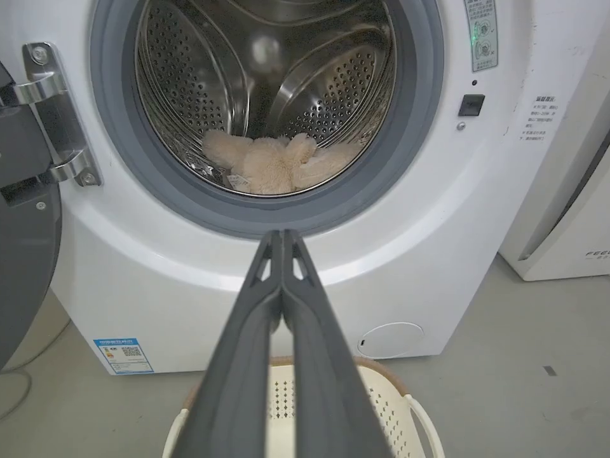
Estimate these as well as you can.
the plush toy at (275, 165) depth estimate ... 48.1 cm
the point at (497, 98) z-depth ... 31.9 cm
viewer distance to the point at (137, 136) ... 31.1 cm
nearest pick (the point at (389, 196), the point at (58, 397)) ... the point at (389, 196)
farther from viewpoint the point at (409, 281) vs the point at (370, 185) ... the point at (409, 281)
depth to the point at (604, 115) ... 54.7 cm
